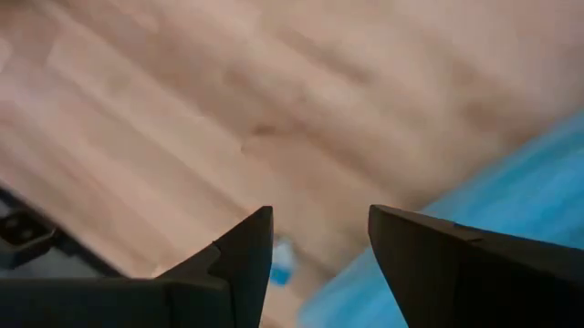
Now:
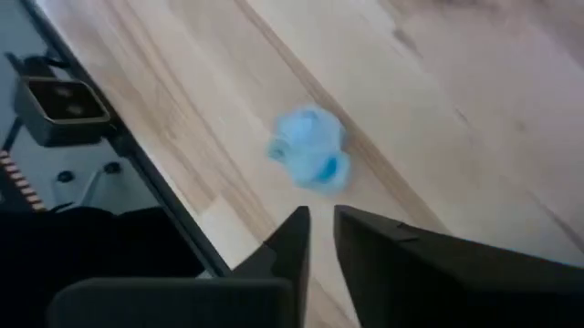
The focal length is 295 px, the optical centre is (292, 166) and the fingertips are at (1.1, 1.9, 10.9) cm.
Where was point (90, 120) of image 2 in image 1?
[40, 239]
